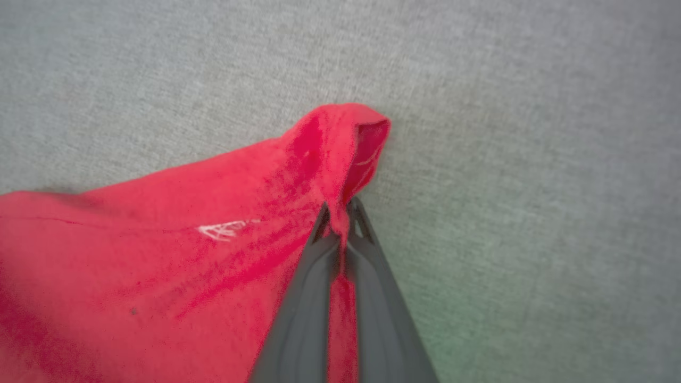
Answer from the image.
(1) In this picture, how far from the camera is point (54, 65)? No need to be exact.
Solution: 13 centimeters
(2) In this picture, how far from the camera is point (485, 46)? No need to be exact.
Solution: 11 centimeters
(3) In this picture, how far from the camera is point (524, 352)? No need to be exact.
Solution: 10 centimeters
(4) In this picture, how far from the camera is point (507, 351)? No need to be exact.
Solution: 10 centimeters
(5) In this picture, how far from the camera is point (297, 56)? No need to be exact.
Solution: 11 centimeters
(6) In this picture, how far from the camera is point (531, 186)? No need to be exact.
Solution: 10 centimeters
